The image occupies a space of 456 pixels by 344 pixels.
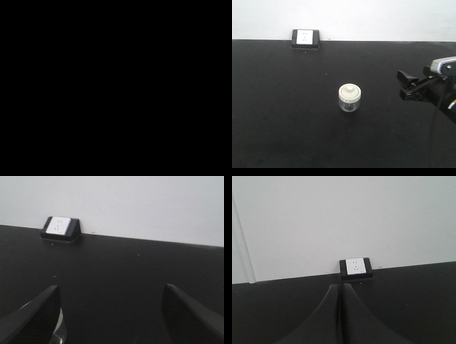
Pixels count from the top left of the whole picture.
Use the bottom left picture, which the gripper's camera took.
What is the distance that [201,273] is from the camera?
507 mm

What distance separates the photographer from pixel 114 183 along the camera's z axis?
2.064 ft

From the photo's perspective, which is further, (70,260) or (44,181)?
(44,181)

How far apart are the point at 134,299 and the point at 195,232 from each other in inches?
15.20

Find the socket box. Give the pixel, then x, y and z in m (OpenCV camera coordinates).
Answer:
(59, 228), at (-0.213, -0.106, 0.720)

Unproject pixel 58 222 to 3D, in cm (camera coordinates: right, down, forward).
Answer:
(-22.4, -13.4, 73.6)

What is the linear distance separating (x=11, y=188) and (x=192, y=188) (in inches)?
29.27

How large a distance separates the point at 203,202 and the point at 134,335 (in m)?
0.492

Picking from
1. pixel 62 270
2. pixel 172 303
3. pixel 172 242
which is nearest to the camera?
pixel 172 303

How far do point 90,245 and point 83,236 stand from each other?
92mm

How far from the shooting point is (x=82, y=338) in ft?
1.121

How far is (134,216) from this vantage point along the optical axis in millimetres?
672

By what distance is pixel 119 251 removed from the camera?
62.9 centimetres

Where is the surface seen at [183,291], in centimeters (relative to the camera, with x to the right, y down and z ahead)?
(18.9, 9.7, 44.9)

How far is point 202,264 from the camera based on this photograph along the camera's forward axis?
21.50 inches

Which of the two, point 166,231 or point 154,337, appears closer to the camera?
point 154,337

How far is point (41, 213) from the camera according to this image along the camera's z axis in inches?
31.14

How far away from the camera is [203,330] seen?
69 mm
